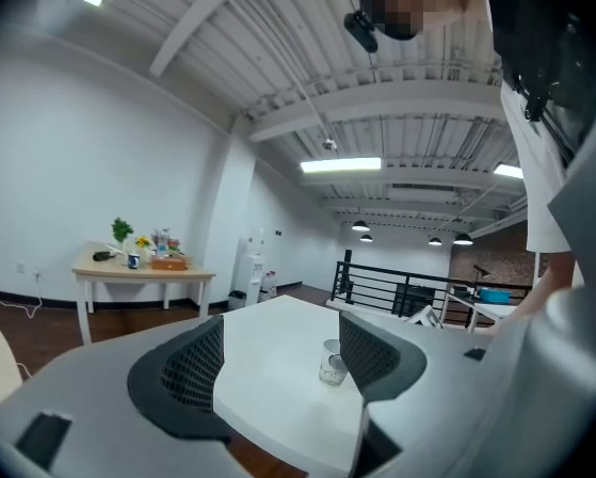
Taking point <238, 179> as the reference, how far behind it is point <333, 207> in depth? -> That's about 10.8 feet.
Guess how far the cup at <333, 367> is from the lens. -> Depth: 0.9 feet.
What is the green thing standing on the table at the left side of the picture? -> A leafy plant
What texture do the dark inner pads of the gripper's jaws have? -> They are covered in a grid of small holes, like a mesh.
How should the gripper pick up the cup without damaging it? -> Squeeze gently around its sides, keeping it upright.
